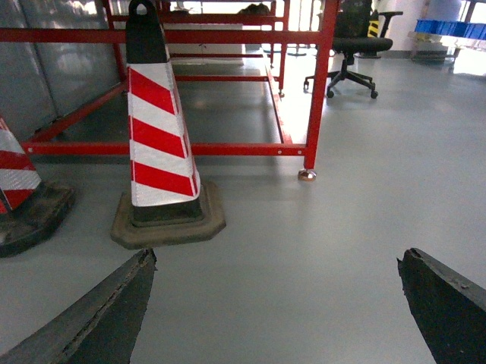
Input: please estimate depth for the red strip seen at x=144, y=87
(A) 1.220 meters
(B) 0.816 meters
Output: B
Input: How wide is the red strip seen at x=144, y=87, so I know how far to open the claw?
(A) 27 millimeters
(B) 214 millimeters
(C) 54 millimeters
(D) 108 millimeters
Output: C
